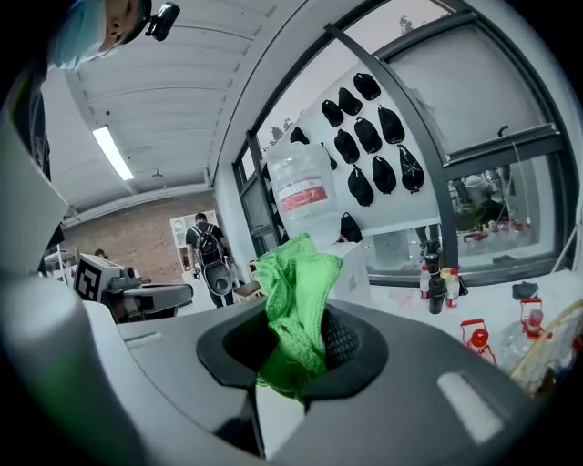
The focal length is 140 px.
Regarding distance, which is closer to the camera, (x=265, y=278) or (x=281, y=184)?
(x=265, y=278)

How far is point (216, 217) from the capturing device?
295.9 centimetres

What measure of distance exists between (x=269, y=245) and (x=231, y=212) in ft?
3.018

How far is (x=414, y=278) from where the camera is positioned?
705 mm

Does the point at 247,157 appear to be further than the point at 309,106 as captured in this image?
Yes

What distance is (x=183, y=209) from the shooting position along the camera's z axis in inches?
103.25

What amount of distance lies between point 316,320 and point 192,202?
3.647 meters

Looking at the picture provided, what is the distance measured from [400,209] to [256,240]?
7.531 ft

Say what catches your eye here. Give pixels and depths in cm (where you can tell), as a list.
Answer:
- green cloth (293, 301)
- backpack (207, 250)
- dispenser (354, 272): 52.8 cm

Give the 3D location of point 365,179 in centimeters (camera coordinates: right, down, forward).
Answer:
(48.3, -32.6, 83.7)

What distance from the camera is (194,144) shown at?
186.1cm

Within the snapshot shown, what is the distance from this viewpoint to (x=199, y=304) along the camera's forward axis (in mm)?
2014

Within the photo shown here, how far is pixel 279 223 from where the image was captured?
5.665 ft

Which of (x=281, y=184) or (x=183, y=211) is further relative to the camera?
(x=183, y=211)

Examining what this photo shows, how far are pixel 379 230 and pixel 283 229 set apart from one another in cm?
111.5

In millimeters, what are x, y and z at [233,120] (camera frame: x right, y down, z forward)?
(-814, -1456, 1491)

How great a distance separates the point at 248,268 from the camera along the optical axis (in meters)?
2.094

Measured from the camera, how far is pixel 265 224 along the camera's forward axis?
2.027 meters
